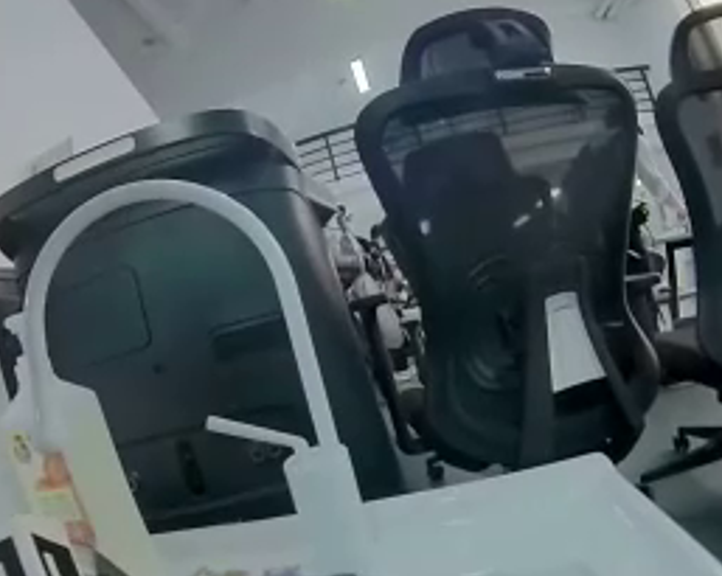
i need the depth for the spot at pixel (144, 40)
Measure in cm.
460.4 cm
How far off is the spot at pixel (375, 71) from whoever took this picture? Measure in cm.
547.2 cm
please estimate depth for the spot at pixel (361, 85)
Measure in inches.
218.7 in
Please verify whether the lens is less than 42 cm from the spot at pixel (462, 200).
No
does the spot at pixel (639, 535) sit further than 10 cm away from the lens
Yes
